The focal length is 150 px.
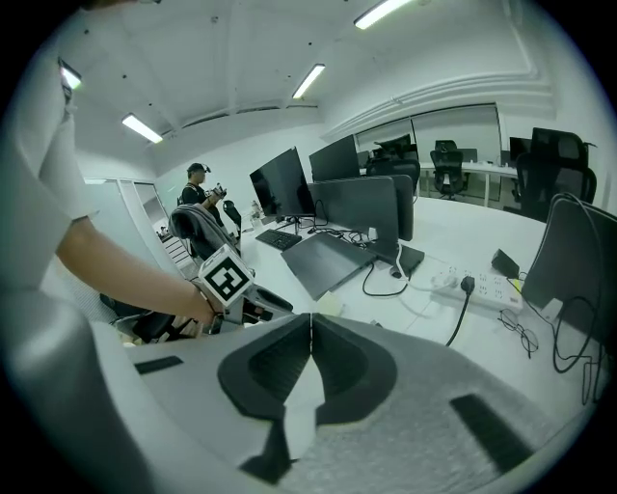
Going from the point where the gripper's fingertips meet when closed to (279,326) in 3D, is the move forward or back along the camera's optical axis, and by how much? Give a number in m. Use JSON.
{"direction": "back", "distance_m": 0.025}

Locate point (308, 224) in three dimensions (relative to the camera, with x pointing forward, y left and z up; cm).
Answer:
(98.8, -0.2, 12.5)

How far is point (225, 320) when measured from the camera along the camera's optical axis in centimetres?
20.6

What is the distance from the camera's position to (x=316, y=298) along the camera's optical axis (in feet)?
1.32

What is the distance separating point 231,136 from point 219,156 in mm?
698

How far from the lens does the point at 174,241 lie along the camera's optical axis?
3312mm

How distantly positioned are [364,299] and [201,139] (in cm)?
501.3

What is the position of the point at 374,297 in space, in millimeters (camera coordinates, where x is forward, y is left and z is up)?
(357, -177, -149)

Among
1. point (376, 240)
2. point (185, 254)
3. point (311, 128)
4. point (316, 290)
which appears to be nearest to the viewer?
point (316, 290)

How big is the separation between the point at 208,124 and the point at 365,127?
4401 millimetres

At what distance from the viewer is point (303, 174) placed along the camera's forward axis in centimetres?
67.4

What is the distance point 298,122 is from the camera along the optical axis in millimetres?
3907

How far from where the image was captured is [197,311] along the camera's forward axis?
199 mm

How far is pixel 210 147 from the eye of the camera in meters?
3.11

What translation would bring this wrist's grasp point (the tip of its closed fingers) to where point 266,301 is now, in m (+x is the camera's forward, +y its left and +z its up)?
(0.148, 0.072, -0.058)

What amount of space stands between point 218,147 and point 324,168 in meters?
4.00

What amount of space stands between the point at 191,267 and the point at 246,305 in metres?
4.49

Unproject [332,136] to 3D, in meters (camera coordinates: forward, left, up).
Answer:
(4.186, -0.784, 3.543)

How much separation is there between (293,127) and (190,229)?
4.86 meters

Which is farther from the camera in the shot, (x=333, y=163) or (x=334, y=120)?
(x=334, y=120)

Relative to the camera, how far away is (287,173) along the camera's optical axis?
74.5cm

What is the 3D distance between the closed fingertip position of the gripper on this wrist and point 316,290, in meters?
0.33

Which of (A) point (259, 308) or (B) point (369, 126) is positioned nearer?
(A) point (259, 308)

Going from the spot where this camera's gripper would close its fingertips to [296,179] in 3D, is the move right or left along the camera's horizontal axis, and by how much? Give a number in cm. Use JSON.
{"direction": "left", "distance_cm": 5.7}

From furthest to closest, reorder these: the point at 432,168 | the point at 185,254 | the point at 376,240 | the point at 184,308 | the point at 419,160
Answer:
the point at 185,254
the point at 419,160
the point at 432,168
the point at 376,240
the point at 184,308

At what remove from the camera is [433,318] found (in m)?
0.24

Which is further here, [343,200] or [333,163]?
[333,163]
